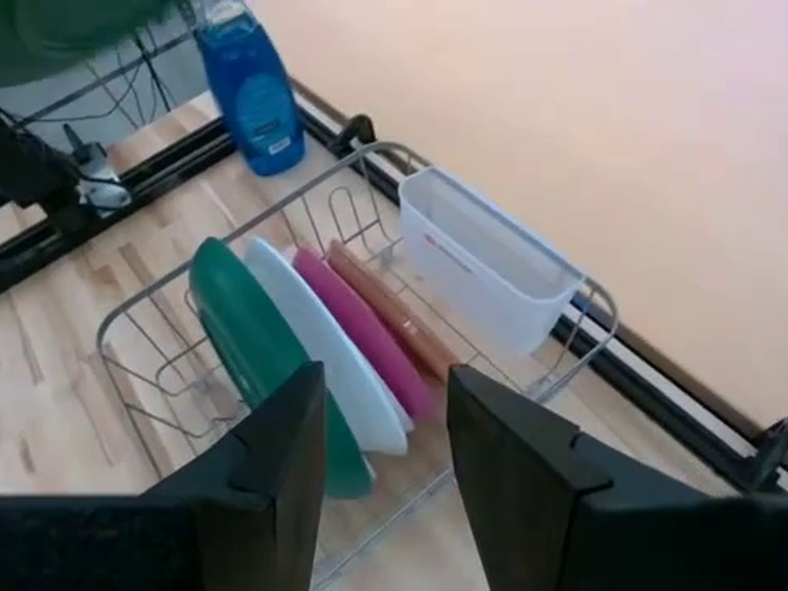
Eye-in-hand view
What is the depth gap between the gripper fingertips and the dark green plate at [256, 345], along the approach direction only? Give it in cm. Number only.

22.6

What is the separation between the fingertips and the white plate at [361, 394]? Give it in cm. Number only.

26.0

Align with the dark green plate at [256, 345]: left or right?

left

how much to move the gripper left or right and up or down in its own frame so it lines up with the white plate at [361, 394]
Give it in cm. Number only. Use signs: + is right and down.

0.6, 13.4

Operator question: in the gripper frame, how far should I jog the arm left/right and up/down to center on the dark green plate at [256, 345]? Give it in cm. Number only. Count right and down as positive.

-6.5, 9.8

